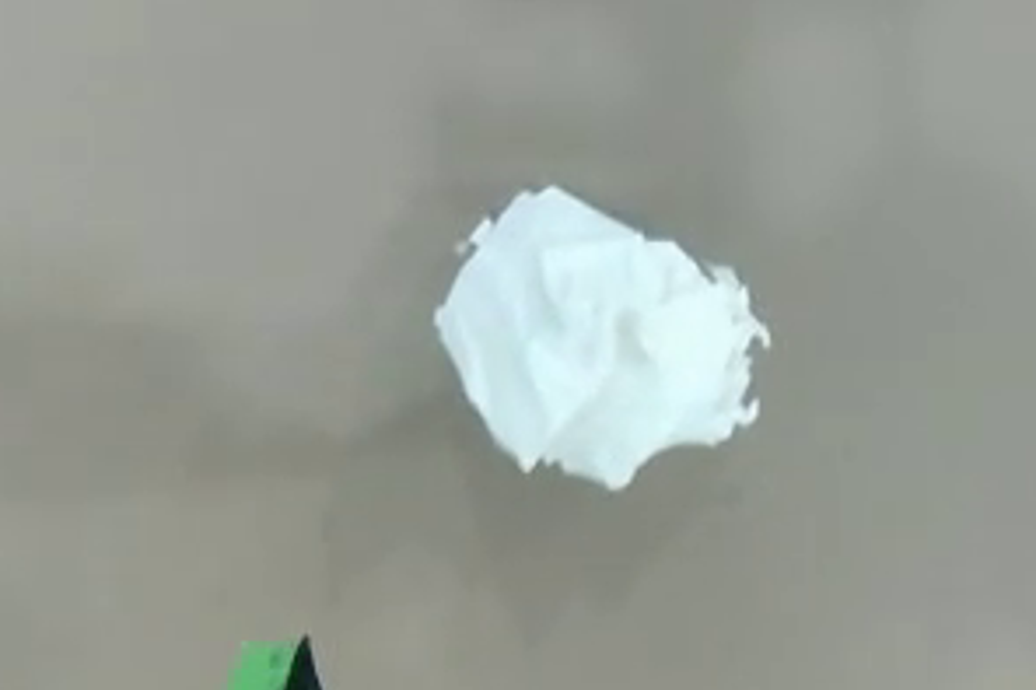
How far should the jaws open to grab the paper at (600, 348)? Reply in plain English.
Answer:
The paper at (600, 348): about 5.5 cm.
